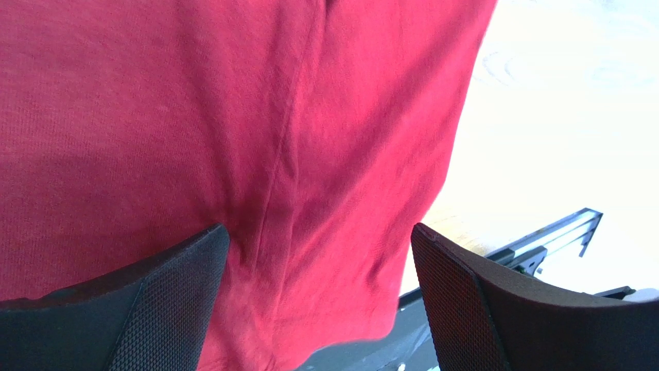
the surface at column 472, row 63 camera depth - 21.0 cm
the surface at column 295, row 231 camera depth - 16.7 cm
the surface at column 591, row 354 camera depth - 5.1 cm
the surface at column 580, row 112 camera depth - 36.3 cm
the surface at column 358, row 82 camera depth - 16.2 cm
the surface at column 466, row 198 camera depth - 28.4 cm
